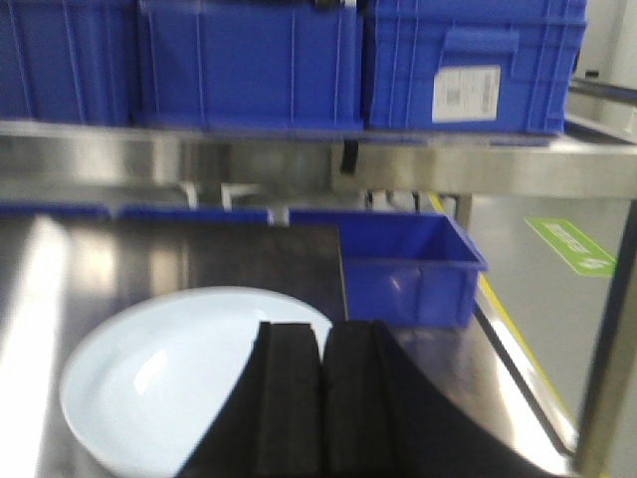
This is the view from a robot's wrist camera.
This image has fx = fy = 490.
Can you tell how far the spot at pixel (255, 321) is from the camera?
40.8 cm
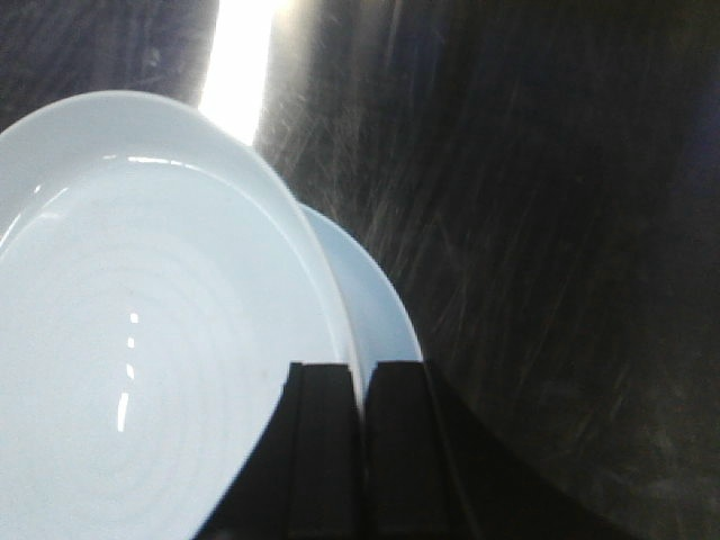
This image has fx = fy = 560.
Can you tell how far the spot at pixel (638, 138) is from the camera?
24.0 cm
